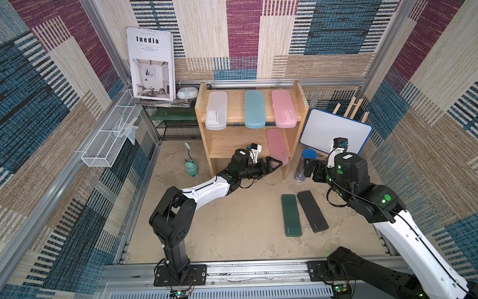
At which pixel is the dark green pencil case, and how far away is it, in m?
(292, 227), 0.847 m
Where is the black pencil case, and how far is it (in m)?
(307, 202), 0.941 m
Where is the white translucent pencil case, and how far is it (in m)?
(216, 116), 0.676 m
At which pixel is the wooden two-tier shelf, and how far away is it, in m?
(228, 119), 0.697 m
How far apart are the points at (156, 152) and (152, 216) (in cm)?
81.5
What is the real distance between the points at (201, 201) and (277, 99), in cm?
48.6
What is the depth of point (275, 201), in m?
0.95
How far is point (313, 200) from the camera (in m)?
0.93
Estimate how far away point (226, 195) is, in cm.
66.5
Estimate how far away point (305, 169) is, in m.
0.63
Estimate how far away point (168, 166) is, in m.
1.11
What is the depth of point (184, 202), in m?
0.52
